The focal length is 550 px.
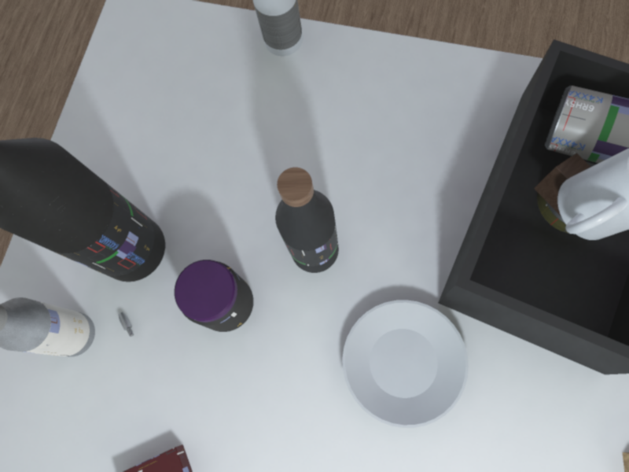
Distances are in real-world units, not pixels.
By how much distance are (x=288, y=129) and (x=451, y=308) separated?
0.312 metres

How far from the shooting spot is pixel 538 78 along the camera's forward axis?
23.30 inches

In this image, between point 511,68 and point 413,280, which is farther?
point 511,68

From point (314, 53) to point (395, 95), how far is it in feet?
0.422

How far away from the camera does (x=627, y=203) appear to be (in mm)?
492

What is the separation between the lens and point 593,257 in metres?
0.653

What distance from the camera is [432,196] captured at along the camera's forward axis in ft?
2.266

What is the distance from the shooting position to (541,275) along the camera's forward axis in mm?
652

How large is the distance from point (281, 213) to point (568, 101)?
0.339 m

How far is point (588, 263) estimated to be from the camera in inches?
25.64

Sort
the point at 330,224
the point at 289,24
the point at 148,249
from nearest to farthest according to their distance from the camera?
the point at 330,224 → the point at 148,249 → the point at 289,24

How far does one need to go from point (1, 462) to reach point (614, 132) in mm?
784

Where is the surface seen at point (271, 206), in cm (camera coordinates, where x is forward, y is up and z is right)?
(70.3, 3.8, -5.5)

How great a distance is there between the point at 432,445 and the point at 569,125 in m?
0.384

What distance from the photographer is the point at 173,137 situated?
0.740 metres

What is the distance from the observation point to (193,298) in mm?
576

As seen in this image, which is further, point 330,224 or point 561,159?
point 561,159

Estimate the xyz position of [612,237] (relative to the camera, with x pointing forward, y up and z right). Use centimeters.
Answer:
(65.7, -0.2, 35.8)

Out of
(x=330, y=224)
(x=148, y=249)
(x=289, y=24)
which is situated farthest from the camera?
(x=289, y=24)

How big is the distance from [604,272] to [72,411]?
25.71 inches

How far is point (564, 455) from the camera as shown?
23.67 inches

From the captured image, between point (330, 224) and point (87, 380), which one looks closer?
point (330, 224)

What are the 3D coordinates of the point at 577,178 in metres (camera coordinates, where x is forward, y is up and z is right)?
(0.554, 0.058, 0.266)
